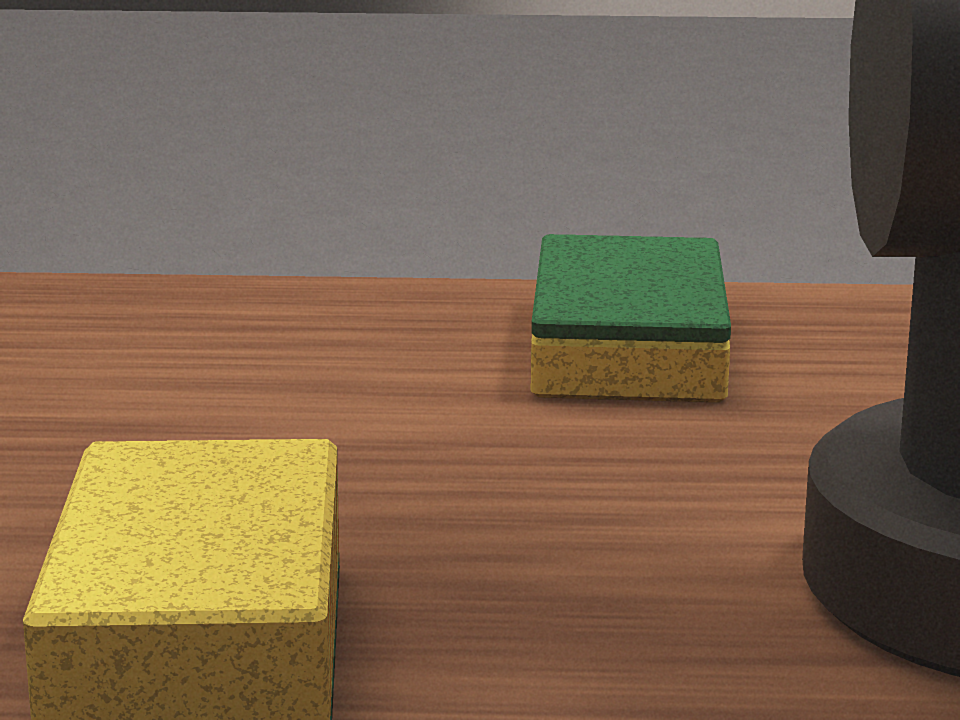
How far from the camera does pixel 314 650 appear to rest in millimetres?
417

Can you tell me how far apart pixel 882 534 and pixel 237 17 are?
4.55 m

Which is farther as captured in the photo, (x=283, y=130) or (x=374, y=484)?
(x=283, y=130)

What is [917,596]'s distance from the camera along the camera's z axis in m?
0.46

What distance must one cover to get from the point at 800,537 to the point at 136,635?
0.20 metres

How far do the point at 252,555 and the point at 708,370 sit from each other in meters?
0.22

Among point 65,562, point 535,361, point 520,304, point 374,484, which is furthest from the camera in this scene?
point 520,304

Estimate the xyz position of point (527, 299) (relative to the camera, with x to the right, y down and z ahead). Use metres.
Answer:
(0.017, -0.021, 0.718)

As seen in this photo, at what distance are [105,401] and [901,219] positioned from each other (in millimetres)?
280

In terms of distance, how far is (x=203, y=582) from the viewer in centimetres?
42.7

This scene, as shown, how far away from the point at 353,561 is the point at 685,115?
11.434 ft

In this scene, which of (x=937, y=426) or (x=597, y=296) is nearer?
(x=937, y=426)

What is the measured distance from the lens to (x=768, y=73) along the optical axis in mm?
4303

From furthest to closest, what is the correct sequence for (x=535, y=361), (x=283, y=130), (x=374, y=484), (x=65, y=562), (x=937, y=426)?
(x=283, y=130) > (x=535, y=361) > (x=374, y=484) > (x=937, y=426) > (x=65, y=562)

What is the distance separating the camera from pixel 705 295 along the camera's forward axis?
0.64 metres

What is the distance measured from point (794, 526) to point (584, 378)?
0.345 feet

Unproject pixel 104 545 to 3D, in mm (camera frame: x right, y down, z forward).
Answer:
(-82, 41, 443)

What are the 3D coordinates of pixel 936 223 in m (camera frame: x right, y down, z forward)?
(0.099, -0.030, 0.440)

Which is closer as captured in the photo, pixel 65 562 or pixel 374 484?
pixel 65 562

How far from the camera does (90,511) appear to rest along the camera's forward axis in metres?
0.46

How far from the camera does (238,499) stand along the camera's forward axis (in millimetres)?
467

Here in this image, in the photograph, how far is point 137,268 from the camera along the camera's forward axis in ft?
9.84

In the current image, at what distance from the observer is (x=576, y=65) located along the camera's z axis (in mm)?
4371
